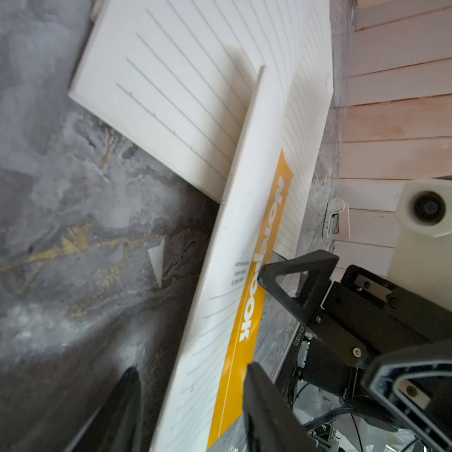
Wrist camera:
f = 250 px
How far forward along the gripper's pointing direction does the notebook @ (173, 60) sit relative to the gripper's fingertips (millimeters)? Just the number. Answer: 42
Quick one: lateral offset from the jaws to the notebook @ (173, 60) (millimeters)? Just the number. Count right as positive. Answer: -7
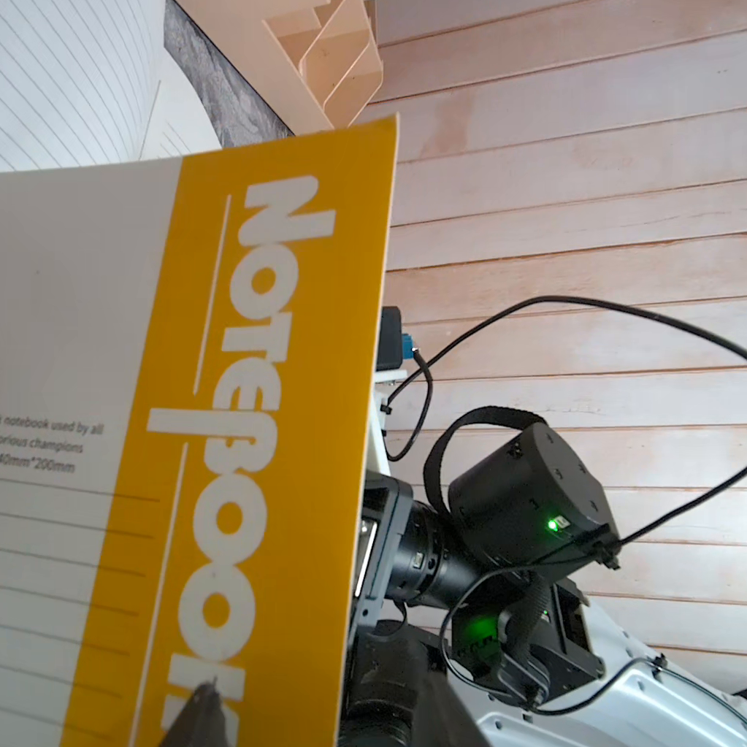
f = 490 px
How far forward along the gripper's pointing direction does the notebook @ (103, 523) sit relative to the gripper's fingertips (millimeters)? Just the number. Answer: 30
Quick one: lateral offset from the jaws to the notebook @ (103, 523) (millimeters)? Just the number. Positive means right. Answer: -51
